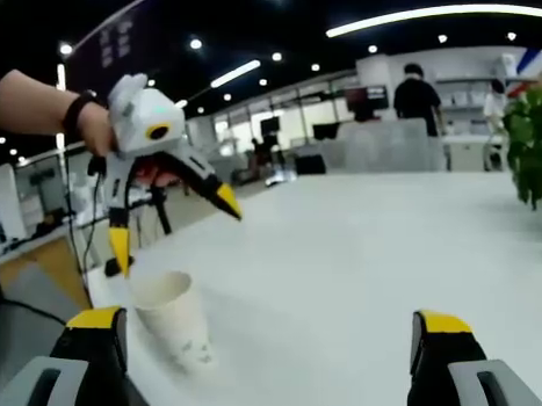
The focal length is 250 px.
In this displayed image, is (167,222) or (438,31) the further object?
(438,31)

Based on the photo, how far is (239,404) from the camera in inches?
7.21

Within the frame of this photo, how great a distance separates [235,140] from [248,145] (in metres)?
0.357

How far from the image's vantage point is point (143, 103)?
202mm

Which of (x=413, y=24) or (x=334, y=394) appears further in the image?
(x=413, y=24)

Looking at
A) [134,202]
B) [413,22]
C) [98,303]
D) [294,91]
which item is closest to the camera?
[98,303]

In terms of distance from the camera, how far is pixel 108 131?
23.1cm

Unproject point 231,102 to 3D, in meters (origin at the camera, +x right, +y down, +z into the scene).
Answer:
(-0.940, -2.420, 5.539)

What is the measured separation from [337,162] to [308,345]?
2.089 meters

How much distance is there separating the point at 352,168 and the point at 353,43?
424.3cm

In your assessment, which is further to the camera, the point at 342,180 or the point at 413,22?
the point at 413,22

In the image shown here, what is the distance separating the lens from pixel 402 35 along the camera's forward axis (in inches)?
139.25

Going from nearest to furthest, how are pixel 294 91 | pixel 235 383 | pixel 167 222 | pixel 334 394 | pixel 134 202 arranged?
pixel 334 394 < pixel 235 383 < pixel 134 202 < pixel 167 222 < pixel 294 91

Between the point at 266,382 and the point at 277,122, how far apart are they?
4.930 m

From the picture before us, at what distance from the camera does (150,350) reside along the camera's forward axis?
10.52 inches

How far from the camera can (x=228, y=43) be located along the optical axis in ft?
11.241

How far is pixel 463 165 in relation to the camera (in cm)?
206.2

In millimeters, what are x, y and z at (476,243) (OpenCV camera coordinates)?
(398, 76, 349)

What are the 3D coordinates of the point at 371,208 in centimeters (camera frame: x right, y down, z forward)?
(29.2, 1.5, 67.3)

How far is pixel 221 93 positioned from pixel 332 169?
14.117ft

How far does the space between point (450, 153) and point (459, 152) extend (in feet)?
0.340

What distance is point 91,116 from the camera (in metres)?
0.227

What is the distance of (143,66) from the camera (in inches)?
24.24
